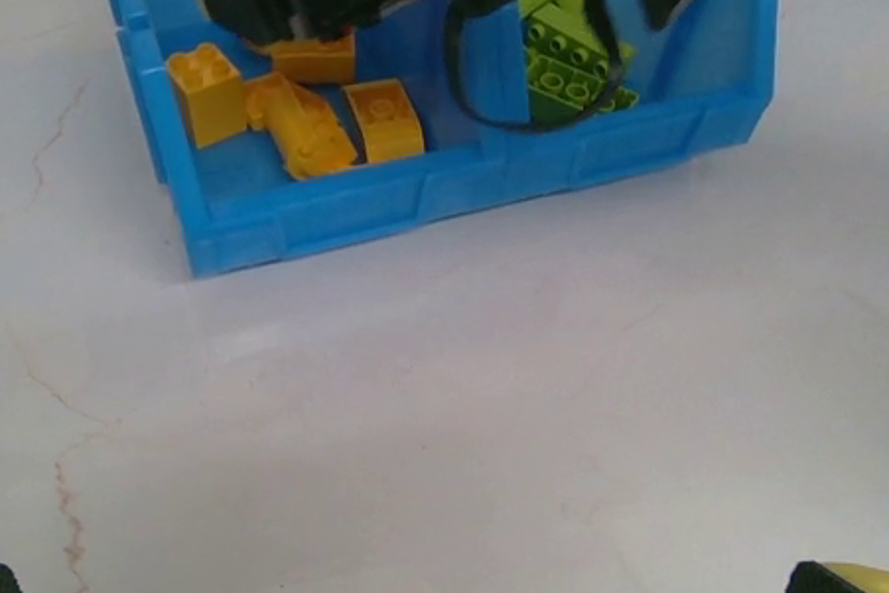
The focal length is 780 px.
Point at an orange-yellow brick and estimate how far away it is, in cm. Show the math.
Position in the image: (209, 85)
Edge pixels: (196, 50), (226, 138)
Size in pixels = √((226 - 196)² + (138 - 50)²) = 93 px
True size ≈ 4.8 cm
Distance = focal length · true size / size in pixels = 780 · 4.8 / 93 = 40.3 cm
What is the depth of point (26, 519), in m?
0.31
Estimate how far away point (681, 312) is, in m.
0.38
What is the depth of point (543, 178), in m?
0.38
